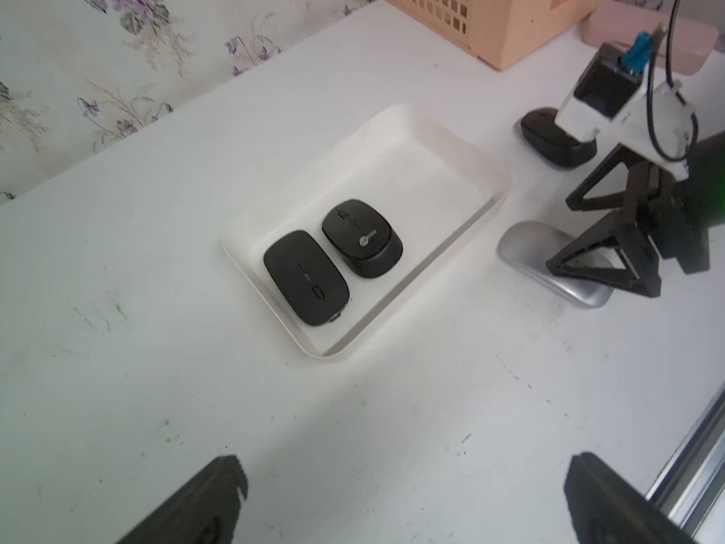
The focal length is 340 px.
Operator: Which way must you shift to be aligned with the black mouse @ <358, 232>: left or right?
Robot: left
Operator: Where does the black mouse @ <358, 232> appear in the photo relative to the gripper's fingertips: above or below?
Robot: above
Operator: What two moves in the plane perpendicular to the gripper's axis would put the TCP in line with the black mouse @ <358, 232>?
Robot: left: 4.9 centimeters / down: 3.4 centimeters
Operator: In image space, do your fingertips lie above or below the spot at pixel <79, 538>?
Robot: above
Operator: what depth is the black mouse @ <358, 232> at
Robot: 35.4 centimeters
